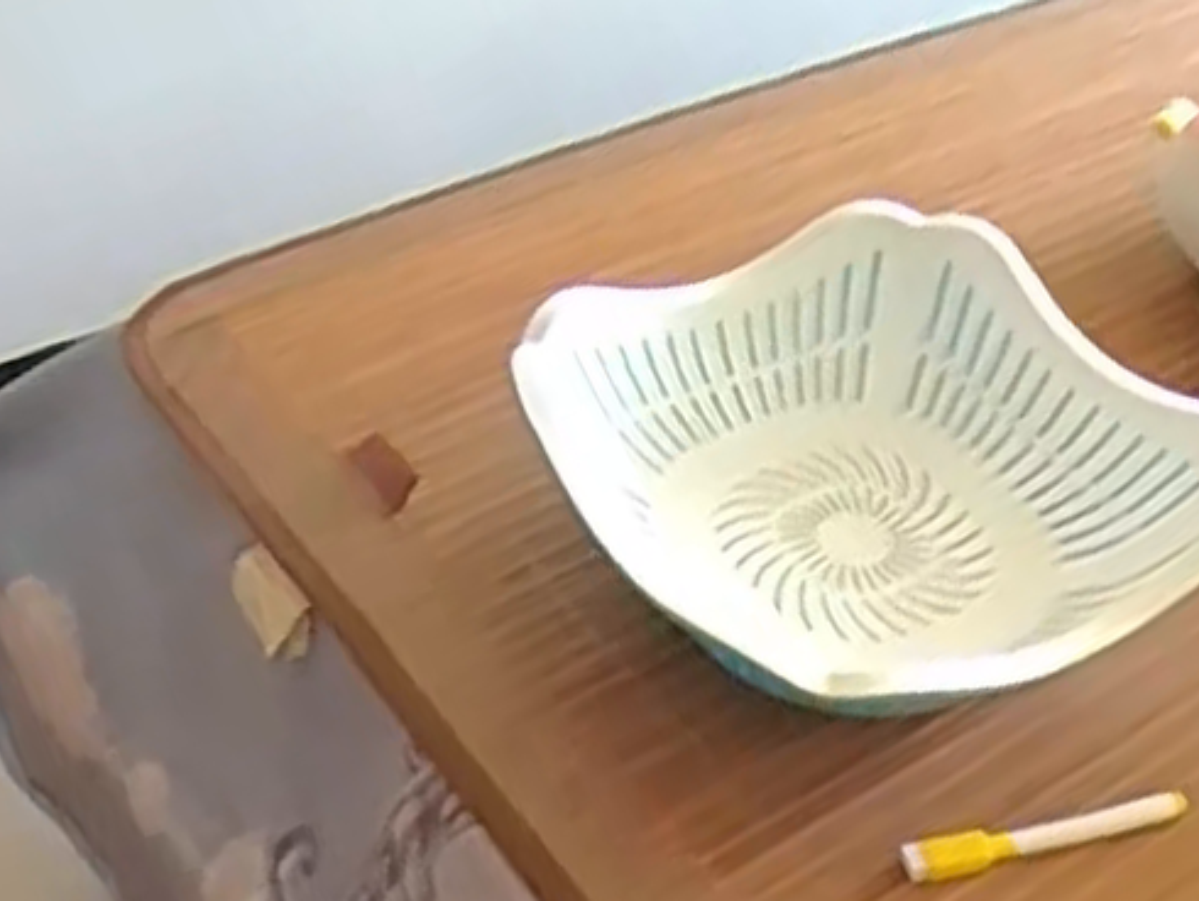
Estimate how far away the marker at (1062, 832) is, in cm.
62.1
